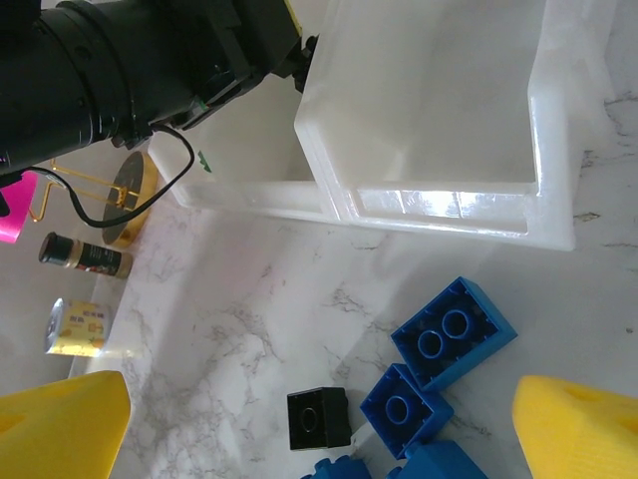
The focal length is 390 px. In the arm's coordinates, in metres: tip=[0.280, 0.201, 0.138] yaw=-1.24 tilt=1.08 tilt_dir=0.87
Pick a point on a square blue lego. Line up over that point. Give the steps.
Square blue lego: pixel (460, 329)
Spot straight below the gripper: (515, 405)
Gap right in the image ≈ -0.014 m
Gap up in the image ≈ 0.034 m
Image right, in the arm's axes = (cos(yaw), sin(yaw)) = (cos(-1.24), sin(-1.24)) = (0.325, -0.946)
Image up, in the arm's axes = (-sin(yaw), cos(yaw)) = (0.946, 0.325)
Move = gap right · image right + gap up · image up = -0.014 · (0.325, -0.946) + 0.034 · (0.946, 0.325) = (0.028, 0.024) m
Goal = tip + move = (0.280, 0.201) + (0.028, 0.024) = (0.308, 0.225) m
Distance to move = √(0.028² + 0.024²) = 0.037 m
Lined up before moving (within 0.02 m)? 0.037 ≥ 0.02, so no
